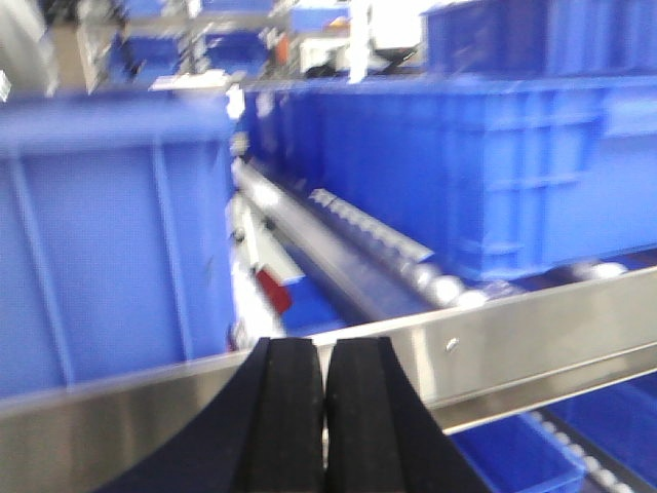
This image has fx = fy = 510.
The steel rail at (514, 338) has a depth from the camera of 38 cm.
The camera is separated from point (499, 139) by 40 cm.
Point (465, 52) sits 112 cm from the camera.
